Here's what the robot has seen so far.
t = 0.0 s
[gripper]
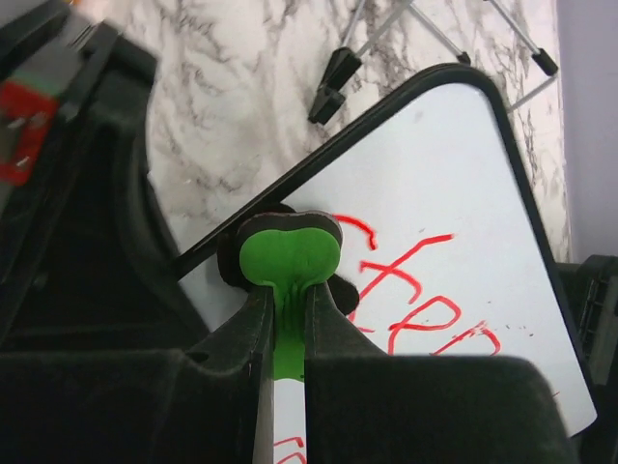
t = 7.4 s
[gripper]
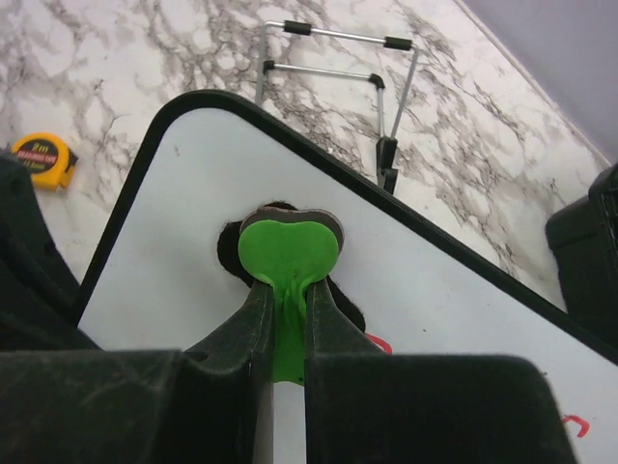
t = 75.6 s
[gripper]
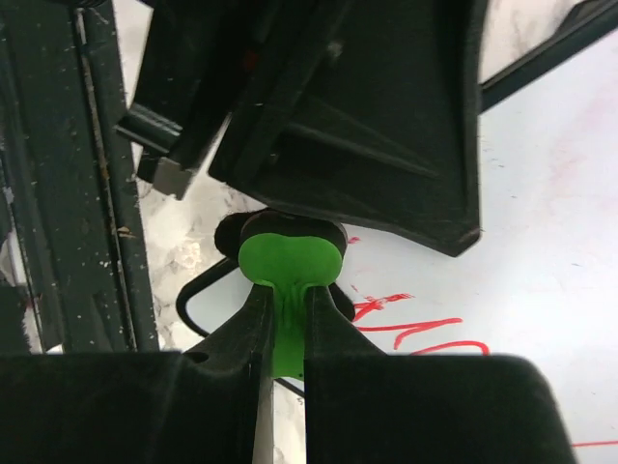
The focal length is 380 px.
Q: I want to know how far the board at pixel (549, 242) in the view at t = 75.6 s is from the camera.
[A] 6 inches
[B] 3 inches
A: [A] 6 inches
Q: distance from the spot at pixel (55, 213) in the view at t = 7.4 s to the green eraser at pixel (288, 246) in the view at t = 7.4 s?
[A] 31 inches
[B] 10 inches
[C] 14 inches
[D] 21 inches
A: [C] 14 inches
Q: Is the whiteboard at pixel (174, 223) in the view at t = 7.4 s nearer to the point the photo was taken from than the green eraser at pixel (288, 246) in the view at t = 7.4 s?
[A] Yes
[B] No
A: [B] No
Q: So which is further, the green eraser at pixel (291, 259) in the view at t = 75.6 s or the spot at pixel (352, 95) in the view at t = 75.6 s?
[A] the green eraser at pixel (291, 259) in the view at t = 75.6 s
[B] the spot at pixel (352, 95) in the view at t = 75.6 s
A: [A] the green eraser at pixel (291, 259) in the view at t = 75.6 s
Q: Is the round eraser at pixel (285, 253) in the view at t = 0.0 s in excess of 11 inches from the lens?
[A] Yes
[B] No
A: [B] No
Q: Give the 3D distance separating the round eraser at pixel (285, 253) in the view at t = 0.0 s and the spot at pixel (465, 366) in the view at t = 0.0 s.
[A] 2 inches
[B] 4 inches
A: [B] 4 inches
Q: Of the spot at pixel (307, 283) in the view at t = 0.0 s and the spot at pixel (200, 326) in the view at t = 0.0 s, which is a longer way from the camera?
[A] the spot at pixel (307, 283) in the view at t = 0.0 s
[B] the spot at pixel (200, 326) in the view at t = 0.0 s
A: [B] the spot at pixel (200, 326) in the view at t = 0.0 s
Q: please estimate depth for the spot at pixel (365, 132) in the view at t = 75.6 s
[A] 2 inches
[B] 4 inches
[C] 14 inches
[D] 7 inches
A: [B] 4 inches
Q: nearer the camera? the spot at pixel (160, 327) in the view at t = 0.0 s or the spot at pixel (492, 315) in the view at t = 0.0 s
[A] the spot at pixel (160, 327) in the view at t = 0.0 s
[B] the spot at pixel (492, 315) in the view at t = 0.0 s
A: [A] the spot at pixel (160, 327) in the view at t = 0.0 s
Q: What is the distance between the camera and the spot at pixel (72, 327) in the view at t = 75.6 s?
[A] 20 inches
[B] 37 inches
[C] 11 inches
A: [C] 11 inches
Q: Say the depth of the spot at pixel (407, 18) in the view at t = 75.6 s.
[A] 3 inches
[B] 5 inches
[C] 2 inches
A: [A] 3 inches
